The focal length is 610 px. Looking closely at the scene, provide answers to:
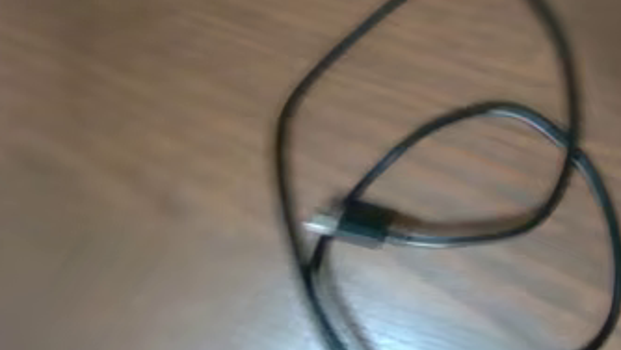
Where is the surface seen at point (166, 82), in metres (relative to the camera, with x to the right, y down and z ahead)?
(-0.068, -0.044, 0.310)

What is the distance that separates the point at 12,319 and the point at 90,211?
0.262 ft

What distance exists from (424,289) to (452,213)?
0.118 ft

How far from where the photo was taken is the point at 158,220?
1.024 feet

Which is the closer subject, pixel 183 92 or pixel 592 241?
pixel 592 241

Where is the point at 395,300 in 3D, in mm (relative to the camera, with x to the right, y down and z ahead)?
(38, 56, 265)

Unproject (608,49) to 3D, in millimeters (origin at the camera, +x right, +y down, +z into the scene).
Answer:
(120, -51, 231)

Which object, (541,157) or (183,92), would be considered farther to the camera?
(183,92)

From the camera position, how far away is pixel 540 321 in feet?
0.788

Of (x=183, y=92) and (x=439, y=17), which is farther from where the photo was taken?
(x=183, y=92)

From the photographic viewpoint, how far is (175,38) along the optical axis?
0.308 metres

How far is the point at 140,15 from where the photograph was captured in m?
0.316

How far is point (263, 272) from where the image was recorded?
0.953 feet

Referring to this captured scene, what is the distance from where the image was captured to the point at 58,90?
335 millimetres

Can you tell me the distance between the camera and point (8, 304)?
350 millimetres

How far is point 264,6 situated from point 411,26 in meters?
0.071

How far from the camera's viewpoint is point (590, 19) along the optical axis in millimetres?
234

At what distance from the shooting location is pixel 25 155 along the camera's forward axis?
344mm

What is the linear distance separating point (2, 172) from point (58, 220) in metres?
0.044

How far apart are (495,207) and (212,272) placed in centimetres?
14.0

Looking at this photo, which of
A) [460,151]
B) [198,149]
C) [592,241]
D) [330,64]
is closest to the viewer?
[592,241]

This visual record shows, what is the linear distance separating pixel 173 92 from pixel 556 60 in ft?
0.590

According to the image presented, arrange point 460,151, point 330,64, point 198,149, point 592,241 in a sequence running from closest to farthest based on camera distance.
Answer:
point 592,241, point 460,151, point 330,64, point 198,149
